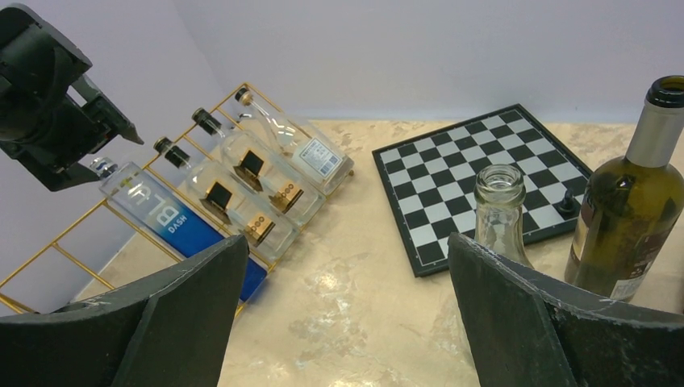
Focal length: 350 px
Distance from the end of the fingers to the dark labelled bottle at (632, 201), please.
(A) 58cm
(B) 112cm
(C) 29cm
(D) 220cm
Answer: C
